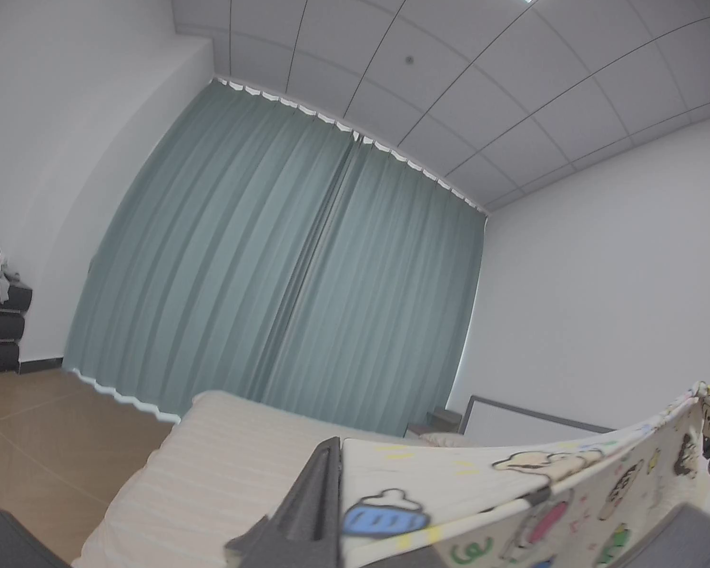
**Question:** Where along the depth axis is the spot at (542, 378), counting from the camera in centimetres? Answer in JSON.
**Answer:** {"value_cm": 143}

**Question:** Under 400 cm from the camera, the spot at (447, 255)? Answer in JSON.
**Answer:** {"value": true}

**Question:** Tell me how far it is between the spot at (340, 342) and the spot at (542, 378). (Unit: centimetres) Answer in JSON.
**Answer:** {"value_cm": 154}

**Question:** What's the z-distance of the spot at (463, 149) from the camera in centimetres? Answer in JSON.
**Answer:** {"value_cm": 211}

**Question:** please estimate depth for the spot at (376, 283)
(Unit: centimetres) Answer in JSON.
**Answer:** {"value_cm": 207}

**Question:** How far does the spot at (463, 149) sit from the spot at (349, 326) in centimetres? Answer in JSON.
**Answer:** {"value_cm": 194}

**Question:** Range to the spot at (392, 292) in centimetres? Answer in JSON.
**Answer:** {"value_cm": 212}

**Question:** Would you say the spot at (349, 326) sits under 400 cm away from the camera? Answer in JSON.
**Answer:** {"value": true}

